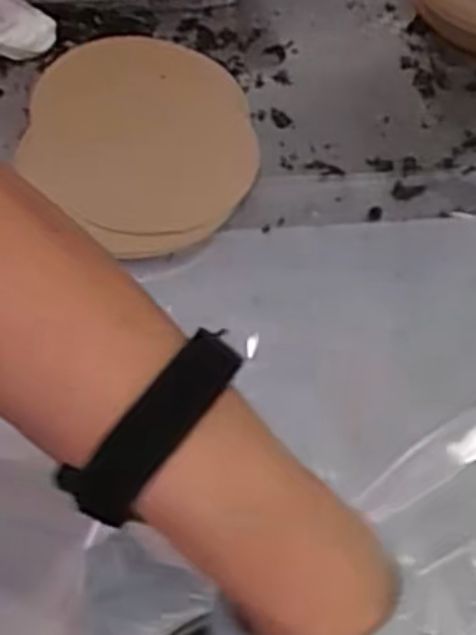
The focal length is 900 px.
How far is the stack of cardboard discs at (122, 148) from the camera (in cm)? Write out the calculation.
Edge pixels: (15, 151), (259, 151)
Real span ≈ 16.5 cm
Span in the image = 259 − 15 = 244 px
Distance from the camera = focal length × real span / span in the image = 900 × 16.5 / 244 = 60.9 cm
